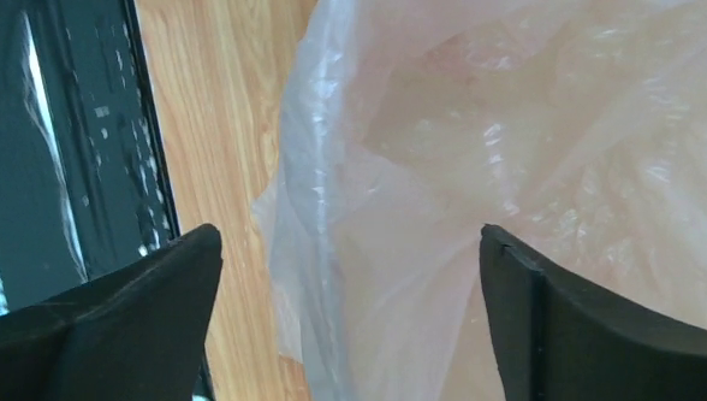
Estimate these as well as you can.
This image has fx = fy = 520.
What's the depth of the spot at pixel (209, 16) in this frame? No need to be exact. 38 centimeters
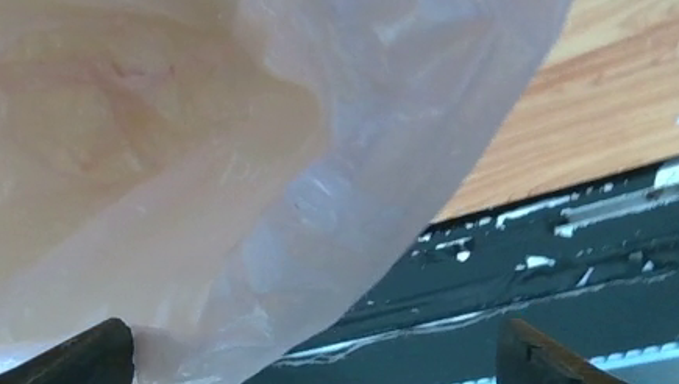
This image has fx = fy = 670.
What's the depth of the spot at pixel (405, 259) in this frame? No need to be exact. 43 centimeters
